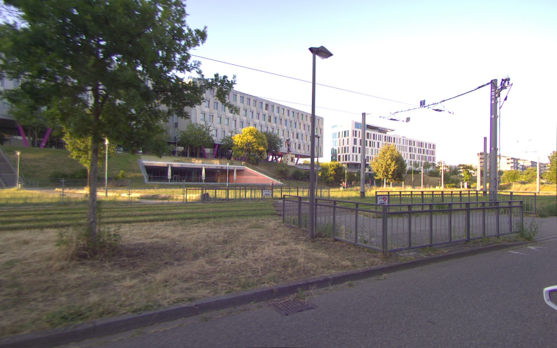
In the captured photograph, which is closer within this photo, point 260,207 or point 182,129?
point 260,207

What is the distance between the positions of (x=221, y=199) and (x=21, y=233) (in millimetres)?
10218

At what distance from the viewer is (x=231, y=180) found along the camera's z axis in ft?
228

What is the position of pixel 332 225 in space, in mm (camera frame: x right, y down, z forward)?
(1215, 1110, 6709)

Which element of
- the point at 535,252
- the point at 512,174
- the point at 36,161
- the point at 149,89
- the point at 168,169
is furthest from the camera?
the point at 512,174

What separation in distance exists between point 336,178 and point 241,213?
67478 millimetres

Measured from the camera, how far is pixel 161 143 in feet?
20.4

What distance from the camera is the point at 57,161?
152ft

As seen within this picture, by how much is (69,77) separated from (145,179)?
49.1 metres

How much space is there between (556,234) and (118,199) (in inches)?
761

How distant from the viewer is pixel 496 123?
14260 millimetres

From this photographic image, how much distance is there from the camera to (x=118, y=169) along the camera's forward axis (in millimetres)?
49409

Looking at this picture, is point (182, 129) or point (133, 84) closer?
point (133, 84)

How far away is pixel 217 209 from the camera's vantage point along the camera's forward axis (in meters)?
10.9

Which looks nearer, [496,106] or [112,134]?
[112,134]

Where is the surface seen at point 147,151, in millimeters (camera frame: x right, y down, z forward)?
(-2697, -477, 5772)

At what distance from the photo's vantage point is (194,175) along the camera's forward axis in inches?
2474

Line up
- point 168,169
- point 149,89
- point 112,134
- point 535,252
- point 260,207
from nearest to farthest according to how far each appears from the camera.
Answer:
point 149,89
point 112,134
point 535,252
point 260,207
point 168,169

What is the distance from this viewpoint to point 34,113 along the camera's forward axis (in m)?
5.67

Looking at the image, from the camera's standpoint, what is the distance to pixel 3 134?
61.2 metres

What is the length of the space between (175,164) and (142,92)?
58277 mm

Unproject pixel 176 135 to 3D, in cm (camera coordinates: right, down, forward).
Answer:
(-2439, -909, 6679)

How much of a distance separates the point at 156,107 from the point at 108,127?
1116mm
